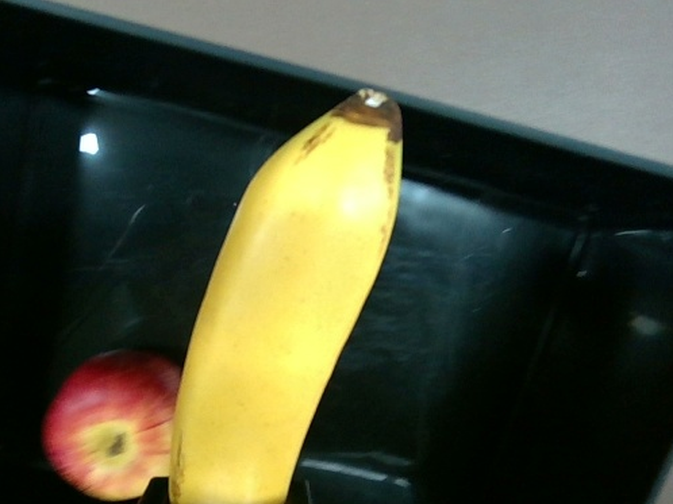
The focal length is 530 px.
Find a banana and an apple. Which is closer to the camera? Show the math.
Banana: at (284, 324), depth: about 11.4 cm
Apple: at (106, 429), depth: about 23.9 cm
Comparison: 11.4 < 23.9
Answer: banana
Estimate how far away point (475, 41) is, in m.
0.260
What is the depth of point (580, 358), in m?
0.274
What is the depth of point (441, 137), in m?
0.212
